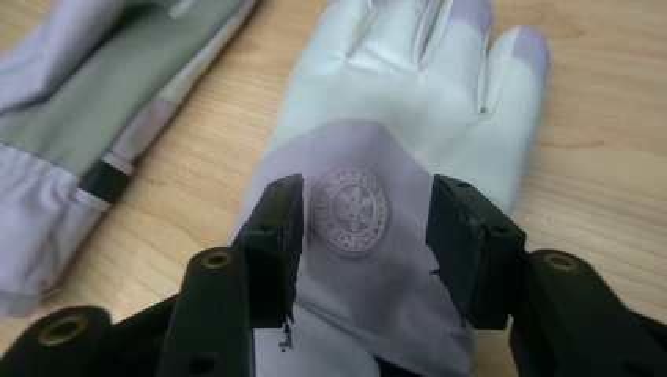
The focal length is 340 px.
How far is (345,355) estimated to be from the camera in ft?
0.272

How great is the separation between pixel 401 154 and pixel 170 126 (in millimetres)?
141

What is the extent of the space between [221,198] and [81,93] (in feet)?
0.275

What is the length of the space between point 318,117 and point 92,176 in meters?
0.113

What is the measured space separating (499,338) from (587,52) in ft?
0.482

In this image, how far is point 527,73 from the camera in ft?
0.405

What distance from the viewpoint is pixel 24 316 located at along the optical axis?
138 mm

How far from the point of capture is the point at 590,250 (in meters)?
0.136

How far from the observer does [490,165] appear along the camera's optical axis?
107 mm

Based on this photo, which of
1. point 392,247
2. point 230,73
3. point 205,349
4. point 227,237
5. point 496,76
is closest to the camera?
point 205,349

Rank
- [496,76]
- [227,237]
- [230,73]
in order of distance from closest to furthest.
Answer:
1. [496,76]
2. [227,237]
3. [230,73]

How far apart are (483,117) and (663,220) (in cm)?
9.3

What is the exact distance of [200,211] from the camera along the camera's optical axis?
0.167 metres

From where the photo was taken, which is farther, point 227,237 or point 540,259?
point 227,237

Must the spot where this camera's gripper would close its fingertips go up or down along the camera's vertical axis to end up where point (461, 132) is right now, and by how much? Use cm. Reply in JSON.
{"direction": "up", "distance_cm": 2.4}

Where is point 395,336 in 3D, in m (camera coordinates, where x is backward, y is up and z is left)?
(-0.087, -0.038, -0.016)

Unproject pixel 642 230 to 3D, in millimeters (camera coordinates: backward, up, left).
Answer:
(-136, -17, -124)

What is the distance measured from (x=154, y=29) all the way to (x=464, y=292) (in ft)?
0.643

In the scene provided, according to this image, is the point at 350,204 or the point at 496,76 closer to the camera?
the point at 350,204

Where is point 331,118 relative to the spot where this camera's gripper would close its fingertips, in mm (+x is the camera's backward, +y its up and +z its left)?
(-4, 30, 9)

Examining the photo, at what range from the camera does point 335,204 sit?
3.86 inches

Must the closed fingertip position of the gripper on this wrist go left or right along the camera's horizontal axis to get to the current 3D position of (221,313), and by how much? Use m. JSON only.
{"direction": "left", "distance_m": 0.027}

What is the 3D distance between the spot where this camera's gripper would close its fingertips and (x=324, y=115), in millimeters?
34

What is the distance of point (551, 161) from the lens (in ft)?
0.498

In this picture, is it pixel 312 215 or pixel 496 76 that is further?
pixel 496 76

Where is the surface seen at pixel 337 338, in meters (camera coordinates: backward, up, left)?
(-0.085, -0.037, -0.001)

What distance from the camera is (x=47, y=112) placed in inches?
6.34
